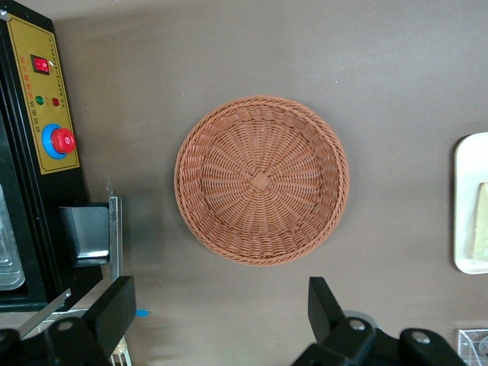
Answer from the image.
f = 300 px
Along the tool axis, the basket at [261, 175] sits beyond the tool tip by 37.5 cm.
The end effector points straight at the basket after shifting 4.3 cm right and 1.1 cm up.
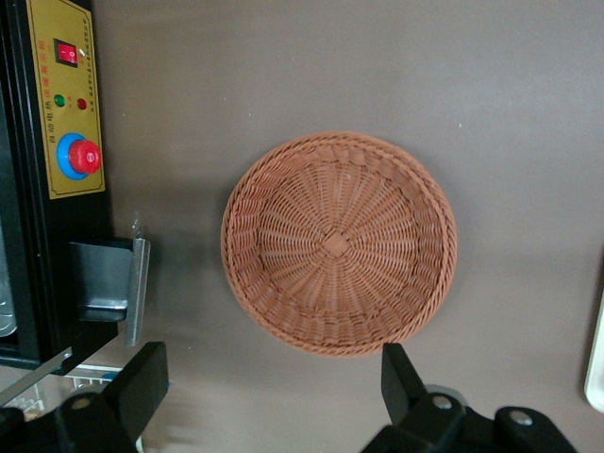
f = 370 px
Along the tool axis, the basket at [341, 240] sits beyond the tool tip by 32.7 cm.
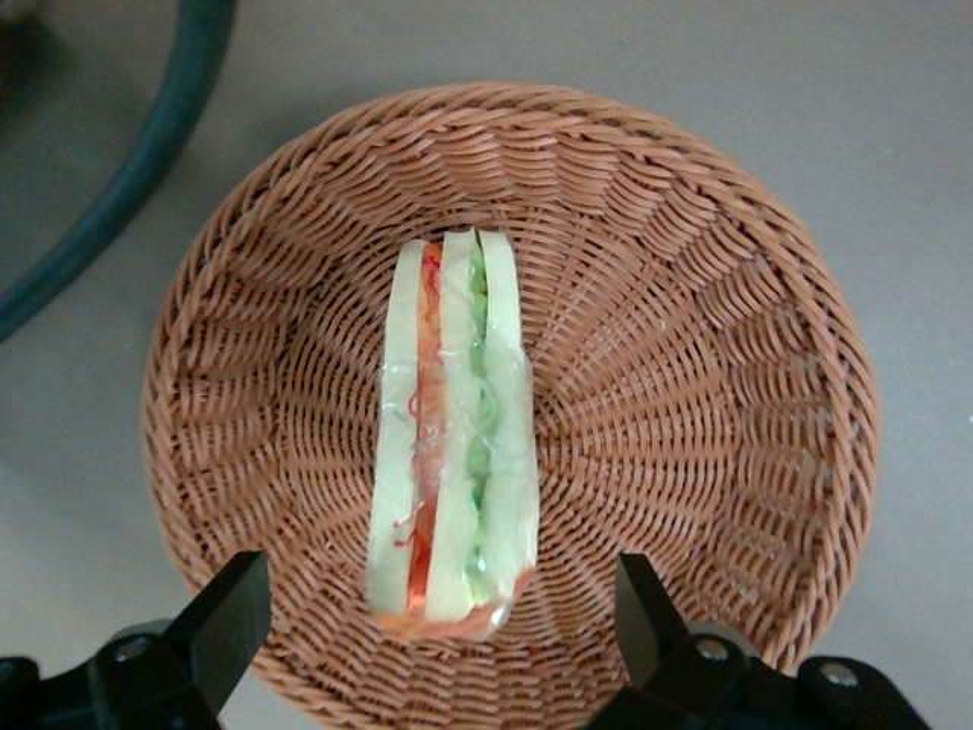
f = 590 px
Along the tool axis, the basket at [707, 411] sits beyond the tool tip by 9.8 cm.
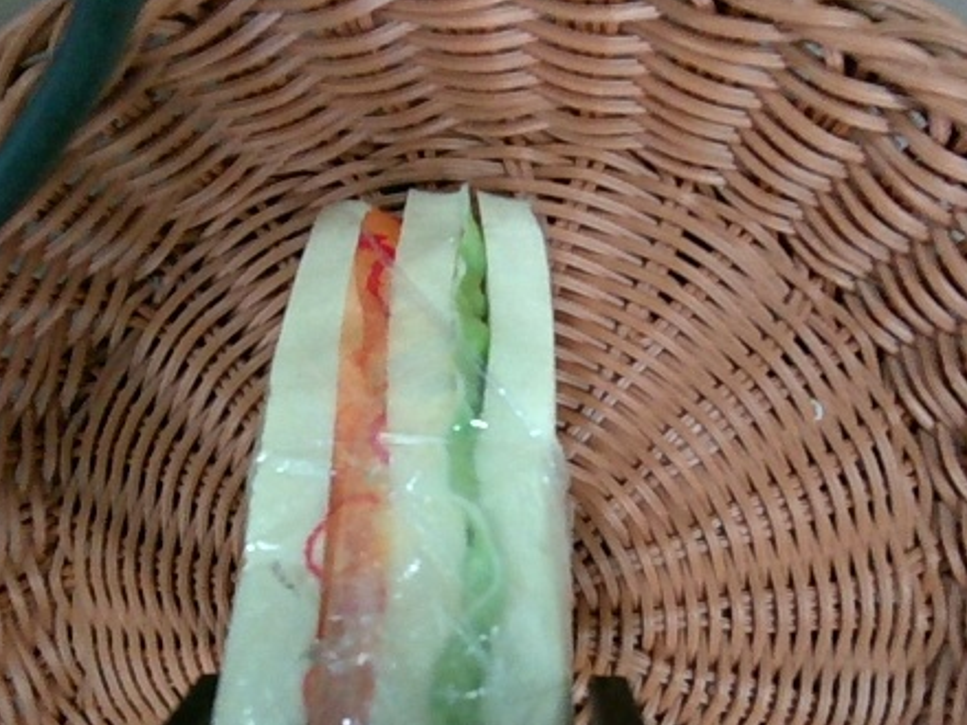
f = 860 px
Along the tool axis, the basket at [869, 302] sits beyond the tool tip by 2.9 cm.
